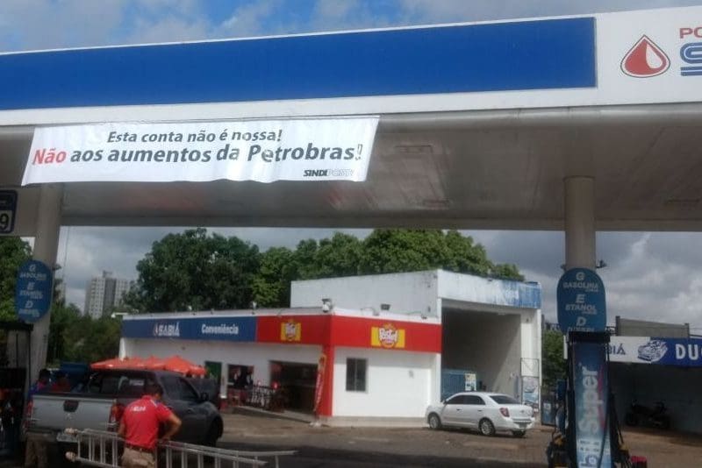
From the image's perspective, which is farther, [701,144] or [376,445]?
[376,445]

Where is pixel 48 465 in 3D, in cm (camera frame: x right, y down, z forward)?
(-480, 369, 1198)

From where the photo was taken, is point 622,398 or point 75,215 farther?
point 622,398

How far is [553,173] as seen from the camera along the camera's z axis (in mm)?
11836

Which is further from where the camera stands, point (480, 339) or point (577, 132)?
point (480, 339)

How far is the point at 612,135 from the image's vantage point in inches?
387

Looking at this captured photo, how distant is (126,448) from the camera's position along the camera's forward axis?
8.64m

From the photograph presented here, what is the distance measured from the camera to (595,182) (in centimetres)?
1215

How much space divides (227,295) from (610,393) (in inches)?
1764

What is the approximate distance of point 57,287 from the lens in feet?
161

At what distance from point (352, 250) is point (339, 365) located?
21.5m

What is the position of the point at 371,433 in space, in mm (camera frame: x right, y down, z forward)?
(645, 6244, 23609)

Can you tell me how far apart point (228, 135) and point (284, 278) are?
43911 mm

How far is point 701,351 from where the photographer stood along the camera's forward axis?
29.0 meters

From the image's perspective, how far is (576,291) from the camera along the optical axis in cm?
1106

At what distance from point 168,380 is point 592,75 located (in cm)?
885

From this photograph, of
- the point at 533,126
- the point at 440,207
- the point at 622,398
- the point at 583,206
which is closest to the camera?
the point at 533,126

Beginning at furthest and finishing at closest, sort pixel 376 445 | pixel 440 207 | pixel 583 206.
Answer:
pixel 376 445 → pixel 440 207 → pixel 583 206

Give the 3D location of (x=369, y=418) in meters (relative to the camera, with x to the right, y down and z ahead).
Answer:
(0.70, 6.86, 28.03)

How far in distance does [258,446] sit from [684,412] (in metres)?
22.1

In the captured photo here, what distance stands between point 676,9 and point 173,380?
10.1 m

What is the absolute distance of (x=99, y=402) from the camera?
11445mm

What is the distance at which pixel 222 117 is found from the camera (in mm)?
10570
